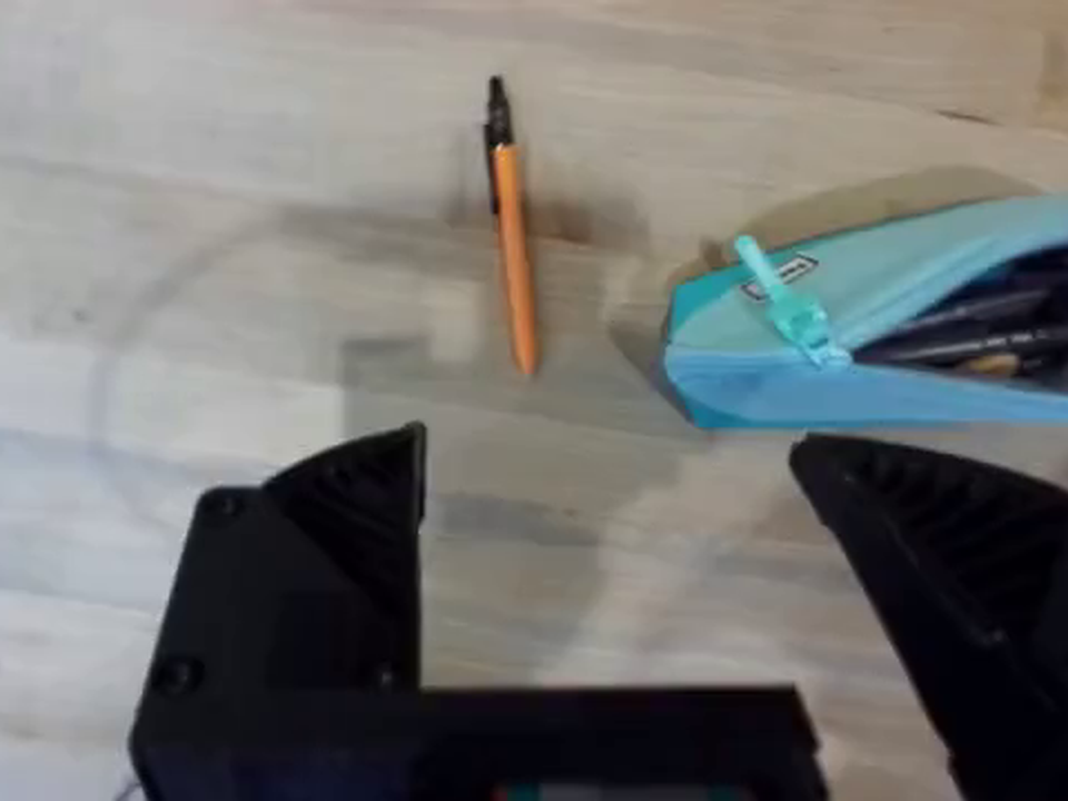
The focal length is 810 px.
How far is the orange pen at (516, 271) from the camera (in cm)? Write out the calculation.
True size ≈ 14.5 cm
Opposite edges: (491, 82), (530, 375)
Size in pixels = √((530 - 491)² + (375 - 82)²) = 296 px
Depth = focal length × true size / size in pixels = 810 × 14.5 / 296 = 39.7 cm
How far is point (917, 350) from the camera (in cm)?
37.6
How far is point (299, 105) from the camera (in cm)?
40.5
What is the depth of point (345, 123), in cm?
40.6
